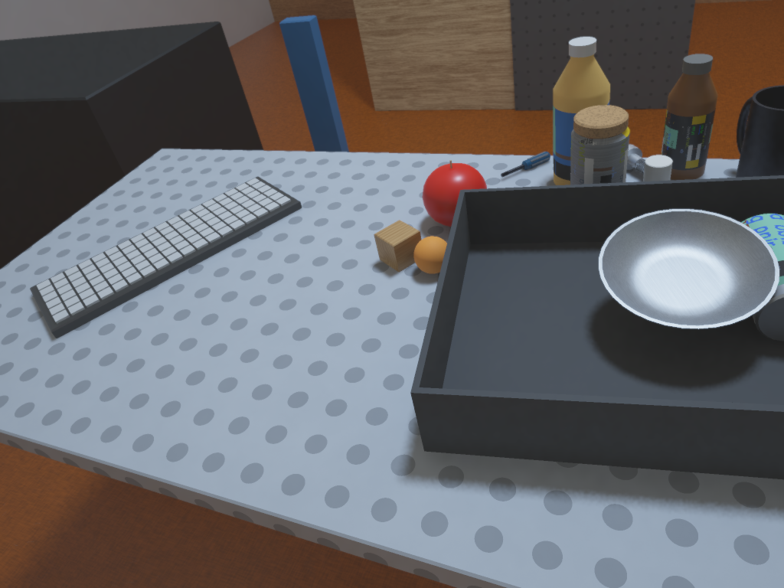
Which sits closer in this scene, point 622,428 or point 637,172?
point 622,428

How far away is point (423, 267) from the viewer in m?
0.666

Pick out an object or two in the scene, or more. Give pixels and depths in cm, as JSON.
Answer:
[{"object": "mug", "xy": [762, 134], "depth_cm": 62.9}, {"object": "bottle", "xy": [690, 119], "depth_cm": 69.1}]

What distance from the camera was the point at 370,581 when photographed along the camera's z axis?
117.5 cm

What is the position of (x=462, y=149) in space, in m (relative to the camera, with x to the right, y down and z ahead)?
(0.300, -0.618, 2.536)

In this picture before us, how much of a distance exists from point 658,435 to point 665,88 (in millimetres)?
2415

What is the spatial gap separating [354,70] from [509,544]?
3522 mm

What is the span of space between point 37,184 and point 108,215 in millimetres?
554

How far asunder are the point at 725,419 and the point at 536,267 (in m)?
0.288

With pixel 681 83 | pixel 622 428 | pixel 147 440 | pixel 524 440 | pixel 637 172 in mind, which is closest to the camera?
pixel 622 428

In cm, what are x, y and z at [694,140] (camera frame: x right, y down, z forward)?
(36.1, -18.3, 70.6)

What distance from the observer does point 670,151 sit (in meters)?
0.729

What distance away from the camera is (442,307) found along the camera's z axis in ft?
1.780

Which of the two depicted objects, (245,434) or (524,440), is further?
(245,434)

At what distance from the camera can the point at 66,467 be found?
1.546 meters

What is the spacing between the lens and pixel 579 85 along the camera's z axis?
68.5 cm

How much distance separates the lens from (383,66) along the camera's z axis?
2.858 m

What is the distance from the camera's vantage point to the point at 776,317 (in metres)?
0.498
